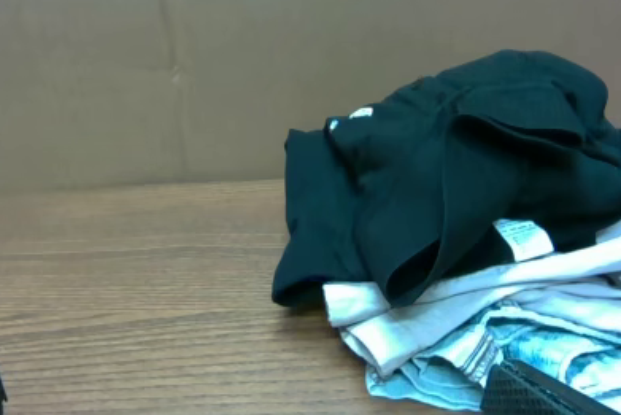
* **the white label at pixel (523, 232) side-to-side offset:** right: 17 centimetres
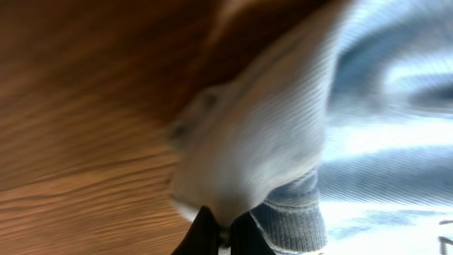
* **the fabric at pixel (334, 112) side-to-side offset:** right: 5 centimetres
